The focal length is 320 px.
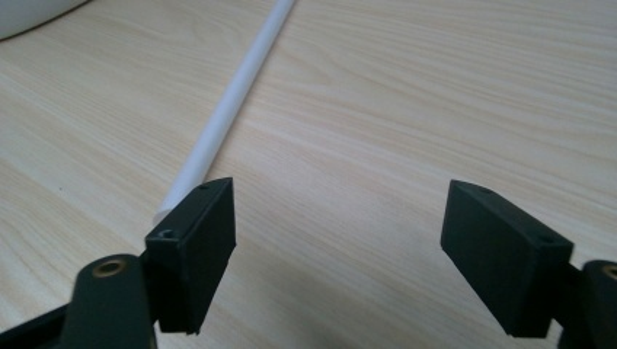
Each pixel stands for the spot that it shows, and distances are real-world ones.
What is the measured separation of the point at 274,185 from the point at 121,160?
0.264 feet

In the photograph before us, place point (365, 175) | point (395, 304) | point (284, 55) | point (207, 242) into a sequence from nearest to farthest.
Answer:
point (207, 242) → point (395, 304) → point (365, 175) → point (284, 55)

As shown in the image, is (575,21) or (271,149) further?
(575,21)

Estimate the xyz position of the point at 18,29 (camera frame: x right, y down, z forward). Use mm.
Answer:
(-204, -102, 222)

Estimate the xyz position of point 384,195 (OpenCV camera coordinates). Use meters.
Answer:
(0.035, 0.010, 0.145)

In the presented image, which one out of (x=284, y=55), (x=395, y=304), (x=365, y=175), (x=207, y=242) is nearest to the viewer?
(x=207, y=242)

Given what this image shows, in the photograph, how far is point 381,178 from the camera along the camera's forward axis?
0.493ft

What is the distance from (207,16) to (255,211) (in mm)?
169

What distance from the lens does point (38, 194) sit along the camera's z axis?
0.15 metres

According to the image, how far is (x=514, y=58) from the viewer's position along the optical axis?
0.20 m

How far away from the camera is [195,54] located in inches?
8.15

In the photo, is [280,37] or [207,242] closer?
[207,242]

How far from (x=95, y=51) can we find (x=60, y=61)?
2.2cm

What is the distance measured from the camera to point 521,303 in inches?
2.60

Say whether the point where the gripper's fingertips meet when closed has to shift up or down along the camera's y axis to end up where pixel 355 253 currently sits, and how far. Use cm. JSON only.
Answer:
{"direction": "down", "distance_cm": 2.6}

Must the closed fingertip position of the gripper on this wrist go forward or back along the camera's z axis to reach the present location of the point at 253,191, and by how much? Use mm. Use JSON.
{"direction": "forward", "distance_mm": 35}

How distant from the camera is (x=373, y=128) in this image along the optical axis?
0.17 metres

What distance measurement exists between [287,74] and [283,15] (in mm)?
64

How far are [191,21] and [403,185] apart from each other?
0.19 meters

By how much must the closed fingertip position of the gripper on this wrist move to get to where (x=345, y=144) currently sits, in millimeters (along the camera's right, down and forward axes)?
(10, -22, 49)

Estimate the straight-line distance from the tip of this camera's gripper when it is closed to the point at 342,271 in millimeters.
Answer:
35

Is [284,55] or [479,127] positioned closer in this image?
[479,127]

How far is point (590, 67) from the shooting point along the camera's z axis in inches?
7.43

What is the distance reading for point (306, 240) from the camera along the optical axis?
133 mm

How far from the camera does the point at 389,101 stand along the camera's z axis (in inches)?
7.04

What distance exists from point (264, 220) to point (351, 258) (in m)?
0.04

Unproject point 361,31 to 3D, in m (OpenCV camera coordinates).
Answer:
(0.037, -0.098, 0.216)
